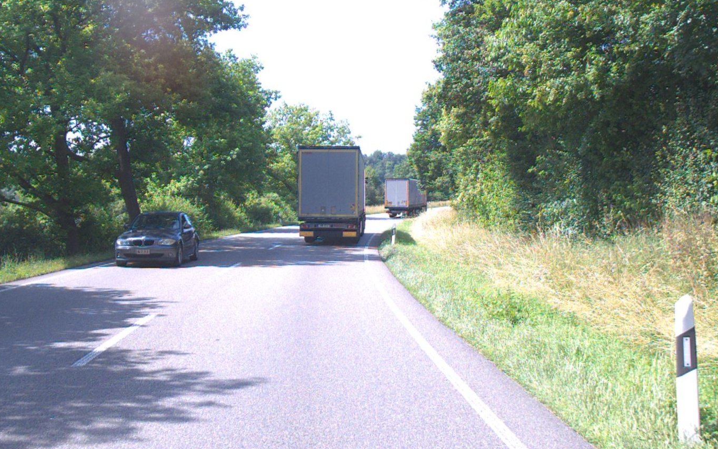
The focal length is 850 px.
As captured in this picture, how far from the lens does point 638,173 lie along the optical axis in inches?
703

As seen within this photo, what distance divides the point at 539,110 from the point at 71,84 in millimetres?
13661

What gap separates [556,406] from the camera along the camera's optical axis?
23.0 ft

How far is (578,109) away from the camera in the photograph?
1908 cm

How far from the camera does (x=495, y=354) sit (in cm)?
924

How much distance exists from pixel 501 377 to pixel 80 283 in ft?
38.6

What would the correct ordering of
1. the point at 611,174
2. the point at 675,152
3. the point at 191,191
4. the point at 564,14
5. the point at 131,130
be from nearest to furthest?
the point at 675,152 → the point at 564,14 → the point at 611,174 → the point at 131,130 → the point at 191,191

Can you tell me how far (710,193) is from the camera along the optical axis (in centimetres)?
1488

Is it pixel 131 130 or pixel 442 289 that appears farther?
pixel 131 130

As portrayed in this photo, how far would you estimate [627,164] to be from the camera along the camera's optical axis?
62.8 ft

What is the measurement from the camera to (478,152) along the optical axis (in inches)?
1534

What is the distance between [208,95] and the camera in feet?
87.3

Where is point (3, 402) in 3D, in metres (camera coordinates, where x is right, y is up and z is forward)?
(-2.84, -1.36, 6.71)

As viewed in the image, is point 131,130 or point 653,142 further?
point 131,130

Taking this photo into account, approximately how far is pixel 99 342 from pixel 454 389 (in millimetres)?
4352

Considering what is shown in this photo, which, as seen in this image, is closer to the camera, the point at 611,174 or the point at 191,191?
the point at 611,174

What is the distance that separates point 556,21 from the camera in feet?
57.9

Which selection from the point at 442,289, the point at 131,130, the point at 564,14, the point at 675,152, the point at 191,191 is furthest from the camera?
the point at 191,191

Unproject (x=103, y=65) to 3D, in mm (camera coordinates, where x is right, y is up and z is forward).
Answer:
(-7925, 4694, 26059)

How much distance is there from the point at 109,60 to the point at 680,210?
17.2m

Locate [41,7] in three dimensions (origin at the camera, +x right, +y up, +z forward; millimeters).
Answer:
(-8870, 5778, 23366)

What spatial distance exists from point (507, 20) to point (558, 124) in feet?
9.00

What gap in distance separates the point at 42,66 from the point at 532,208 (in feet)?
54.8
